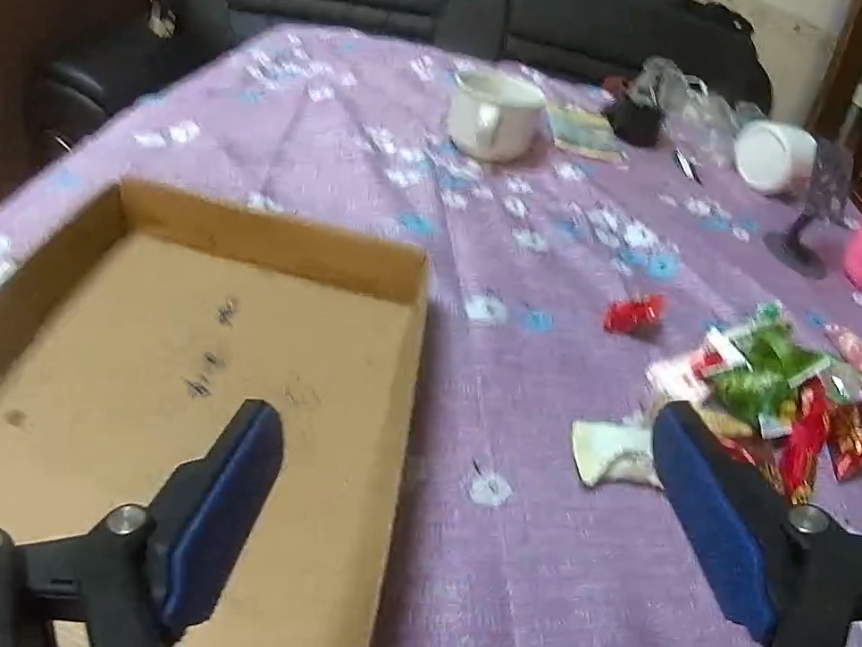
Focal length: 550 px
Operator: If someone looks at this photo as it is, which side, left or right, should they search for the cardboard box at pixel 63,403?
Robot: Left
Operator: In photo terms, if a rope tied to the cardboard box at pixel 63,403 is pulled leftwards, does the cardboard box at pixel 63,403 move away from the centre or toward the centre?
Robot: Away from the centre
